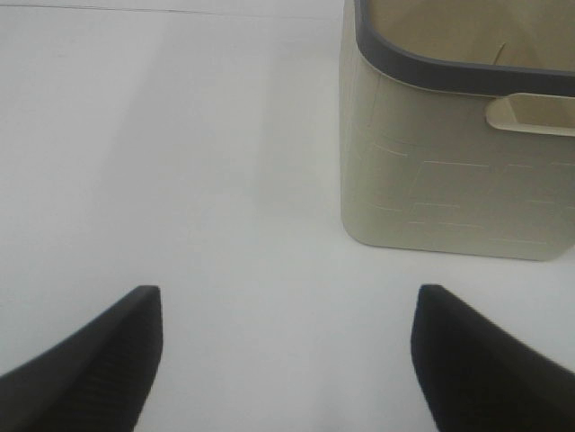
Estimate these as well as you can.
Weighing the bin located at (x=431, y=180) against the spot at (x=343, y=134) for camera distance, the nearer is the bin located at (x=431, y=180).
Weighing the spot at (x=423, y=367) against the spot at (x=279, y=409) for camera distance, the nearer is the spot at (x=423, y=367).
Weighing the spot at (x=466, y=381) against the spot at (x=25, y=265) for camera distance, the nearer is the spot at (x=466, y=381).
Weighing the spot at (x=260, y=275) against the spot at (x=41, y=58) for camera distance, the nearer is the spot at (x=260, y=275).
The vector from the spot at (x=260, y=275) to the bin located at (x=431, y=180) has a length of 16.3 cm.
